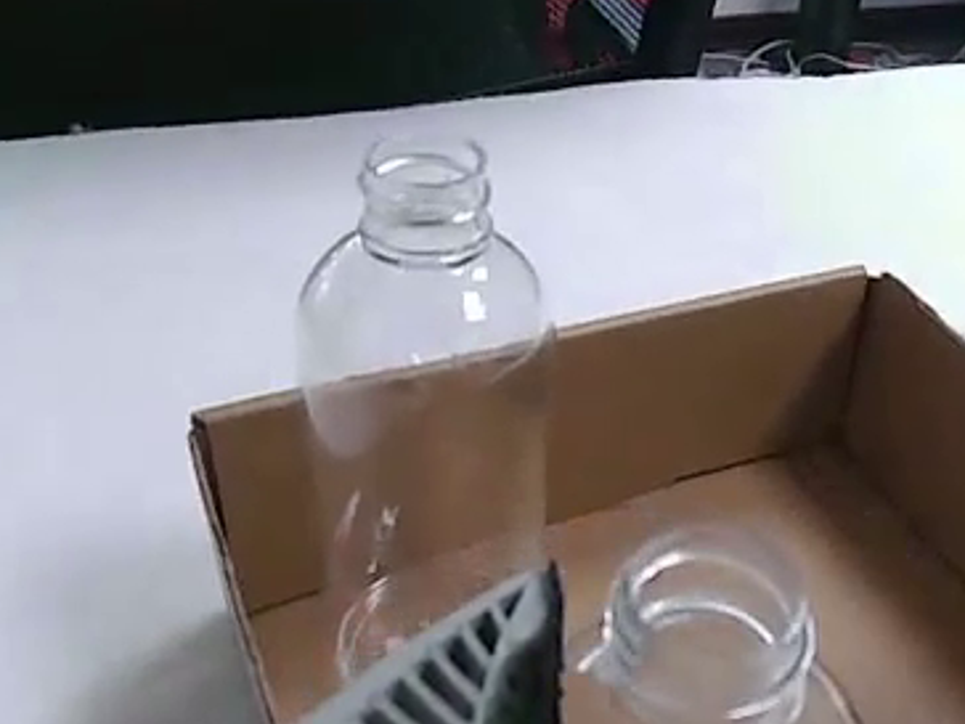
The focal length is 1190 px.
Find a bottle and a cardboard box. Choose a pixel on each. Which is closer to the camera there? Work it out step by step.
Bottle: pixel (425, 338), depth ≈ 17.4 cm
Cardboard box: pixel (815, 409), depth ≈ 28.9 cm
Depths: 17.4 < 28.9
Closer to the camera: bottle
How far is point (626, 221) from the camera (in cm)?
38.6
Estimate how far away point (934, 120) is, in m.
0.471
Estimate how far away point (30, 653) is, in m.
0.235
